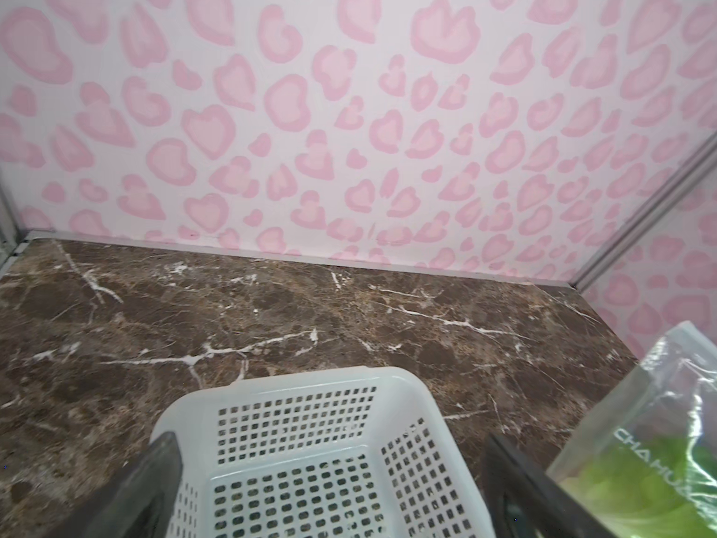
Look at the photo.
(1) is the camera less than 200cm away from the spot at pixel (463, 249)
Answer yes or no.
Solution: Yes.
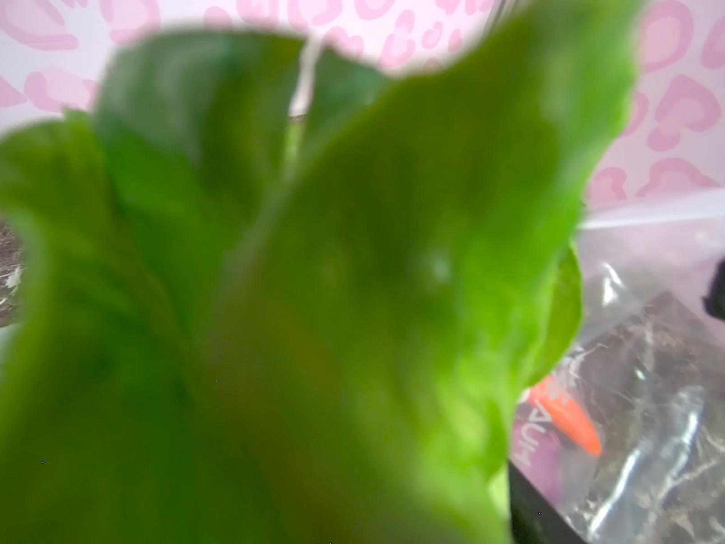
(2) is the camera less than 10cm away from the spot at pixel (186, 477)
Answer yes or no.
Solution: Yes.
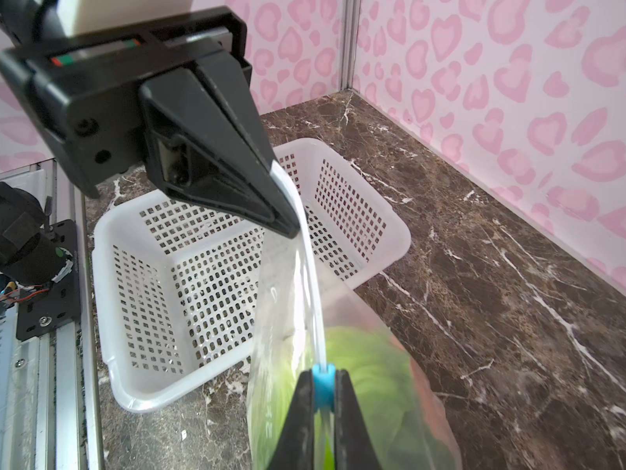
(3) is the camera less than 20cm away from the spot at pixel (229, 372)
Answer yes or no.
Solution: No.
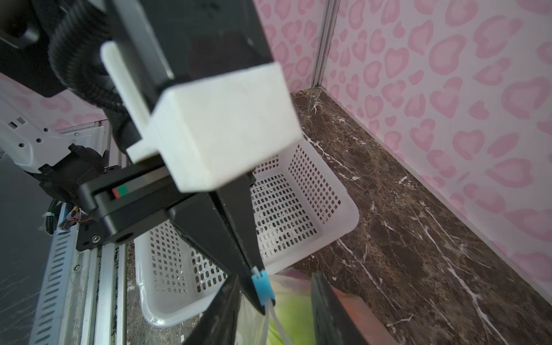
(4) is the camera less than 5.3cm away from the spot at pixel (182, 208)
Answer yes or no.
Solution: No.
